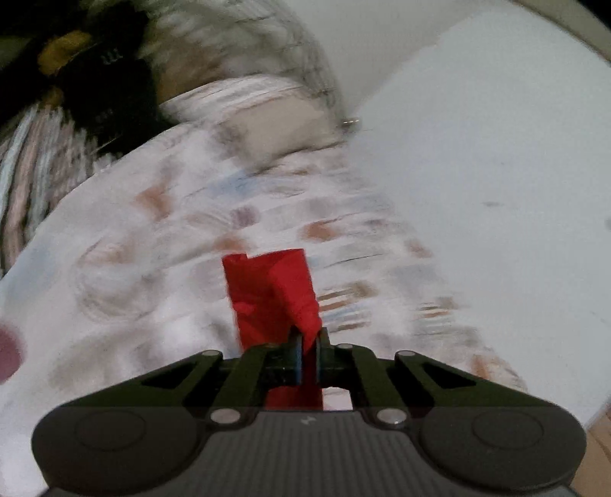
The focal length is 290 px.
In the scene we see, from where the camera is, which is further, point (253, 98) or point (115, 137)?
point (253, 98)

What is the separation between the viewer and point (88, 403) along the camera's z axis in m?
0.051

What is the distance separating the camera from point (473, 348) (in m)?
0.480

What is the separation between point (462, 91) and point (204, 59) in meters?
1.449

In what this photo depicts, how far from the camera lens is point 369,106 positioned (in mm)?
1579

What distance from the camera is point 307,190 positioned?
1.762 feet

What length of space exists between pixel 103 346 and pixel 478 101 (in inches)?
75.06

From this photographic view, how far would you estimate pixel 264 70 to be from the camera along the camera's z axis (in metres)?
1.011

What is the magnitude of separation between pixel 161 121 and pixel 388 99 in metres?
1.520

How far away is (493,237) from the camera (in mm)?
1210

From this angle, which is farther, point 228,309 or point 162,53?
point 162,53

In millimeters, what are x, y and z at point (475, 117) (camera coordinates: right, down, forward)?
(963, -853, 1269)

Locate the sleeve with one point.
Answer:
[273,298]

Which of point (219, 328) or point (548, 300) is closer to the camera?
point (219, 328)

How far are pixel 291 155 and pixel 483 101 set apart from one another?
58.01 inches

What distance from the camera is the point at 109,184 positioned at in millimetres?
307

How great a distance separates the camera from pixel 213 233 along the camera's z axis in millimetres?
374

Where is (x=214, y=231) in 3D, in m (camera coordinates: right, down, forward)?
(-0.131, -0.048, 0.377)
